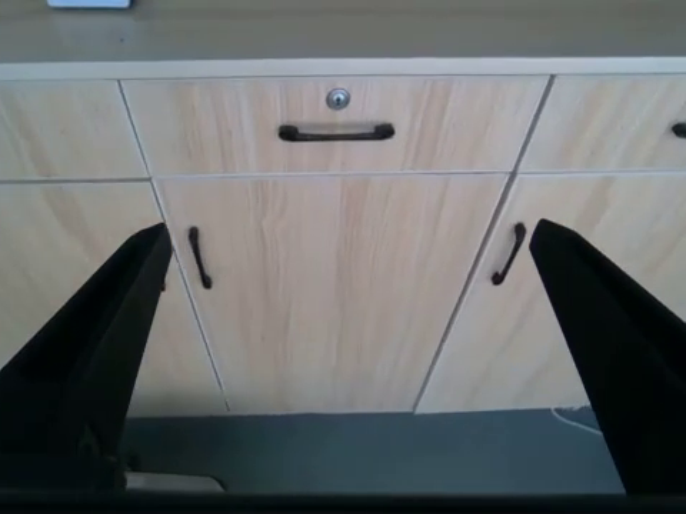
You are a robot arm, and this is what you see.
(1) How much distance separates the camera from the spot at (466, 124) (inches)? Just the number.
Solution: 20.1
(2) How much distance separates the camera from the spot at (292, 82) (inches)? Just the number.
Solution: 17.6
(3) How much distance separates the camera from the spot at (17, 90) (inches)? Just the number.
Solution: 17.0
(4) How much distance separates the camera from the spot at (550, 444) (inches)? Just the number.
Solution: 46.5
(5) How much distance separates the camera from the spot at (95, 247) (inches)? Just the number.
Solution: 24.5
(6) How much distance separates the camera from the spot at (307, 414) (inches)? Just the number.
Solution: 46.8
